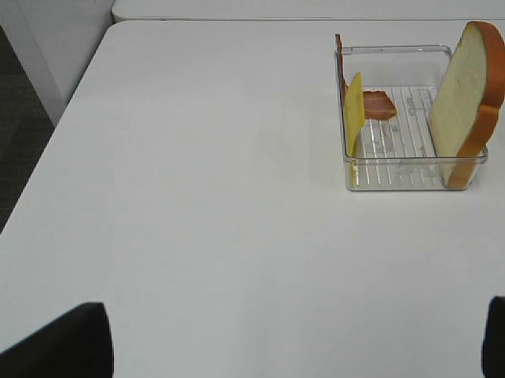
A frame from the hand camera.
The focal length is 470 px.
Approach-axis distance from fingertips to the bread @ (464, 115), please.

approximately 0.336 m

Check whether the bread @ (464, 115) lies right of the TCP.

yes

